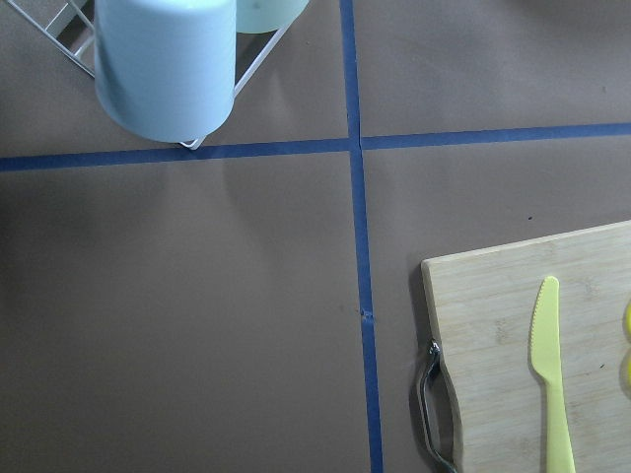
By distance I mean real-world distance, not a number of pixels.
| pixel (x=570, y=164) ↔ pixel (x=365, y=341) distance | 217 mm |
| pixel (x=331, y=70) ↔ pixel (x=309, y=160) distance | 71 mm |
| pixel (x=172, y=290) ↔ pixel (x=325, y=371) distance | 133 mm |
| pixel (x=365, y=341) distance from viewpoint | 357 mm |
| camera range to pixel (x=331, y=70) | 353 mm |
